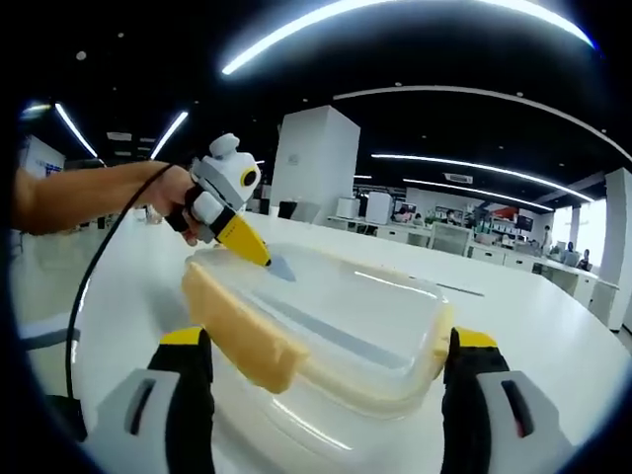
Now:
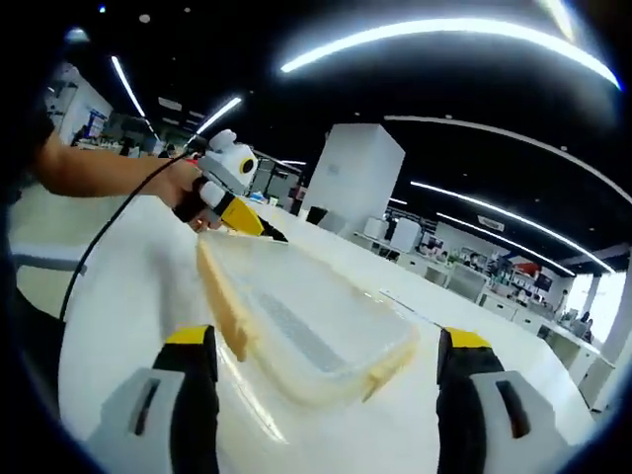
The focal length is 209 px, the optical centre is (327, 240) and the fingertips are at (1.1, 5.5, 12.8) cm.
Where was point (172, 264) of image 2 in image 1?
[162, 293]
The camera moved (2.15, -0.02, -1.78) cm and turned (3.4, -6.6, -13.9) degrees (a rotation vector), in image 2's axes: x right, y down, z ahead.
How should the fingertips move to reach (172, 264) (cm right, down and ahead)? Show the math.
Same point in image 1: (162, 293)
Lens distortion: too large to triangulate
Depth by eye ~ 24.1 cm
Right of the camera ~ -22.6 cm
Down from the camera ~ 3.4 cm
Offset = (right, down, depth) - fingertips = (-22.6, 3.4, 24.1) - (1.1, 5.5, 12.8) = (-23.7, -2.1, 11.3) cm
Between the fingers? no
